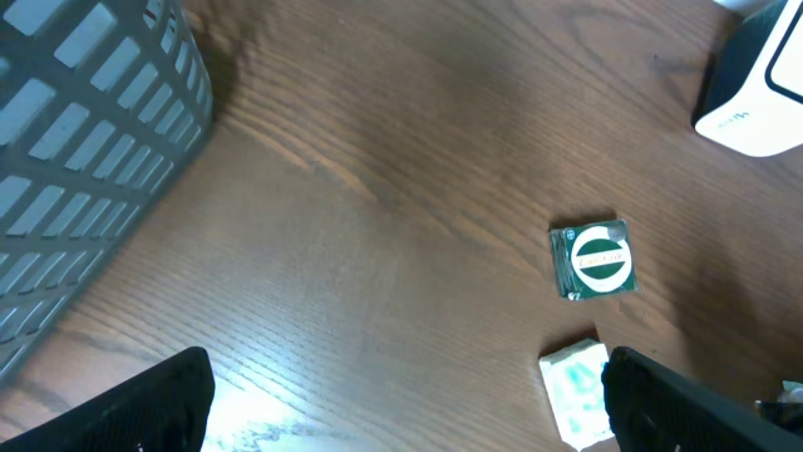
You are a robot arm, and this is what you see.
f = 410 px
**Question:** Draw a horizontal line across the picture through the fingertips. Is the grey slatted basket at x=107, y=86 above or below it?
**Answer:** above

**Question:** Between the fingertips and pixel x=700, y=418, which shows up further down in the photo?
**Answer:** pixel x=700, y=418

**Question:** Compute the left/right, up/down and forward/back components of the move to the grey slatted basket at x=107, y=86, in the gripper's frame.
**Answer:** 12.7 centimetres to the left, 5.1 centimetres up, 11.1 centimetres forward

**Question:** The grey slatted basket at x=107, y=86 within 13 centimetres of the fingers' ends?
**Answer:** no

